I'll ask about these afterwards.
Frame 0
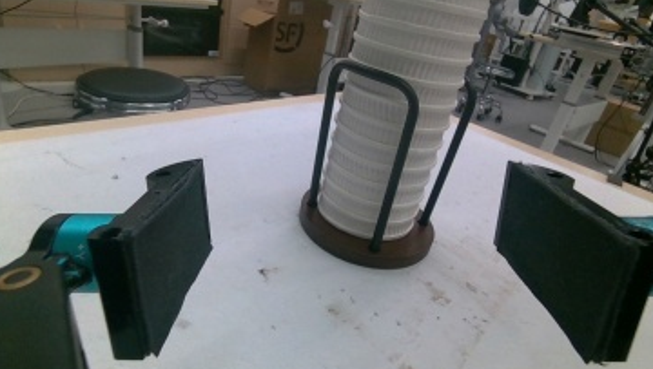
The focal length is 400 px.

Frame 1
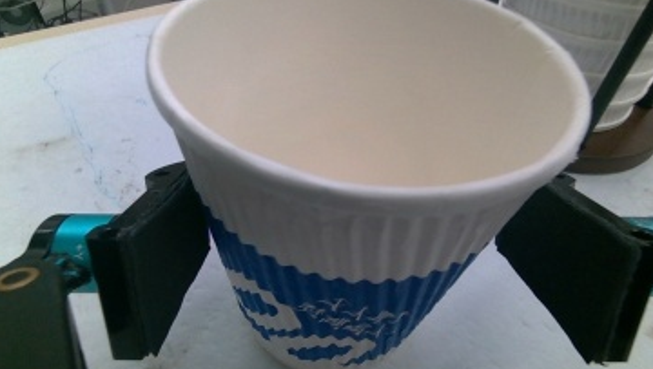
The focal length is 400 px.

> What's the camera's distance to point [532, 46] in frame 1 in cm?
~8.0 cm
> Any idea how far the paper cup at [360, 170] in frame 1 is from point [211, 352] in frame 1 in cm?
~7.3 cm
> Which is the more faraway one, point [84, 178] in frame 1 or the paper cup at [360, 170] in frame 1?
Point [84, 178] in frame 1
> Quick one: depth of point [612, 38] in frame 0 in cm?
~142.6 cm
